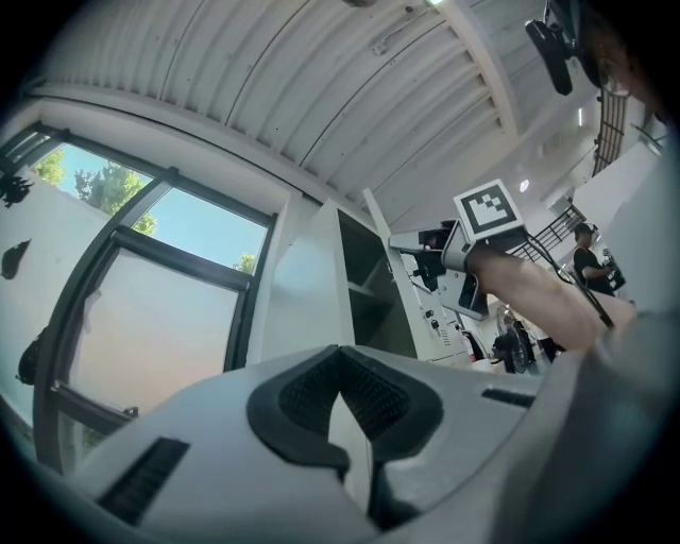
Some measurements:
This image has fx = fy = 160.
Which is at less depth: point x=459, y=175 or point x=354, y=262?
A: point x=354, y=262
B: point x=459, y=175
A

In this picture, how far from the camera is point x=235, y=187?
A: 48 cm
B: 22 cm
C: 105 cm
C

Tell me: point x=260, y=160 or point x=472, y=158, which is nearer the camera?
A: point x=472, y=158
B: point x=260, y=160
B

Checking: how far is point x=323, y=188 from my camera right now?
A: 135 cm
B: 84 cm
A

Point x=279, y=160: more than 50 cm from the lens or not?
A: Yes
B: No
A

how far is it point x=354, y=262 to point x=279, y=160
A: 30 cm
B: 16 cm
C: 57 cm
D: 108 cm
D

